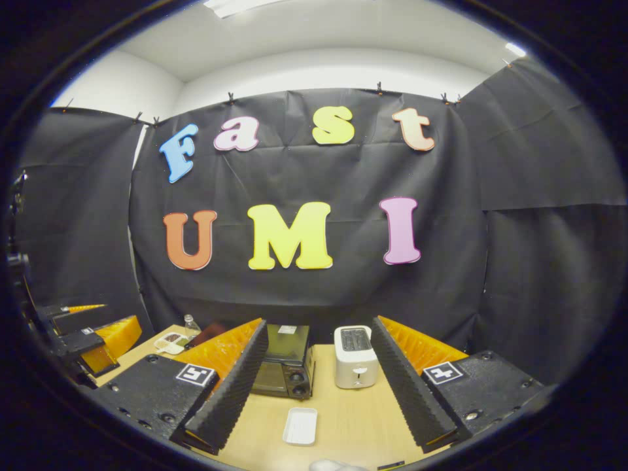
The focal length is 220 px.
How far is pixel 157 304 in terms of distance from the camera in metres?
0.787

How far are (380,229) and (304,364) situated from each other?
60.6cm

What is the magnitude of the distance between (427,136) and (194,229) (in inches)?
46.26

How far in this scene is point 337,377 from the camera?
0.452 metres

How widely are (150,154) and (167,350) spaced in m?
1.034

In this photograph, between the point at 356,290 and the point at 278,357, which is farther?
the point at 356,290

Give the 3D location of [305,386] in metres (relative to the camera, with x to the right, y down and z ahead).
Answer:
(-0.020, 0.415, 0.388)

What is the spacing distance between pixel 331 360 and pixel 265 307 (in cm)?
37.5

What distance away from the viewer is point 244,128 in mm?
865

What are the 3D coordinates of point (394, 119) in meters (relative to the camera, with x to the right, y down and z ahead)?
(0.379, -0.619, 0.796)

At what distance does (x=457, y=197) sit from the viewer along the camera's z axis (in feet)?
2.461

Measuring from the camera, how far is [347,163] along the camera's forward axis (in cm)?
82.3

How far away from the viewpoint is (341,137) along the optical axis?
82.7cm

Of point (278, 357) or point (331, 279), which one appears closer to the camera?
point (278, 357)

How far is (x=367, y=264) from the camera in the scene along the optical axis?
79.4 cm

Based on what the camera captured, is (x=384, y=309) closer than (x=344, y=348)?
No

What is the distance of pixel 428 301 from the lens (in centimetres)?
75.9

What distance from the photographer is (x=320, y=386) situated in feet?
1.531

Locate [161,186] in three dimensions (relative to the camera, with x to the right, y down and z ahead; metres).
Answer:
(-0.719, -0.267, 0.779)

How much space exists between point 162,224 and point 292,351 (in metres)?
0.827

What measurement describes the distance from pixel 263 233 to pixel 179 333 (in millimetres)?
660
